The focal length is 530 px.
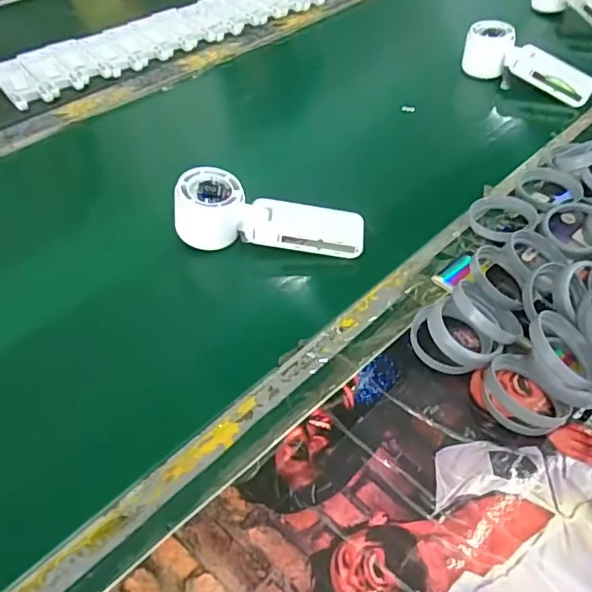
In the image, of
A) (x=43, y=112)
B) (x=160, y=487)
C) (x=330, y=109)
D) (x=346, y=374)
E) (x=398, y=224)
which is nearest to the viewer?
(x=160, y=487)

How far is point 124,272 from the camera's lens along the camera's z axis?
4.224 ft

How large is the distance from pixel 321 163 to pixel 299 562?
143.4cm

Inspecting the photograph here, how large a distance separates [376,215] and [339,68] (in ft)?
1.533

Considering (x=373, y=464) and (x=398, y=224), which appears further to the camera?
(x=398, y=224)

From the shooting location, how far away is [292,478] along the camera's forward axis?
332mm

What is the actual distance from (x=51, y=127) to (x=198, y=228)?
26.0 cm

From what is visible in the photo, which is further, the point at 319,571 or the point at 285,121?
the point at 285,121

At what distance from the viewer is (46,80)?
24.86 inches

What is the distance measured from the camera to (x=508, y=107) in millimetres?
698

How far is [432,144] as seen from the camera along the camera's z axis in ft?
4.667

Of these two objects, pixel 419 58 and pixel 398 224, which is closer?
pixel 419 58

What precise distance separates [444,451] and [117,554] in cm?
21.3

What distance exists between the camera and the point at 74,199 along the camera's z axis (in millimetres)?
1161

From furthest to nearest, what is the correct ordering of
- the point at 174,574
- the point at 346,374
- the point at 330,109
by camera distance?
the point at 330,109 → the point at 346,374 → the point at 174,574

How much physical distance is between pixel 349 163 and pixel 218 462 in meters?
1.357

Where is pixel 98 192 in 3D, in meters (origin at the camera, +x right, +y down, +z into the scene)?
(-0.467, -0.243, 1.261)

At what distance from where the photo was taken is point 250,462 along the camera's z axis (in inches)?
13.36

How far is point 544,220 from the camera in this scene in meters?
0.473

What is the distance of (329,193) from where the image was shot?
5.479 feet

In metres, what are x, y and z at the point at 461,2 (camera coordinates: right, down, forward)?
(0.344, -0.609, 1.106)

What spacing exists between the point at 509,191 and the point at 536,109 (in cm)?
23.7

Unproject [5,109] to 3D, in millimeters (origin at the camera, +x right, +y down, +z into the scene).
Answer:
(-328, -210, 609)
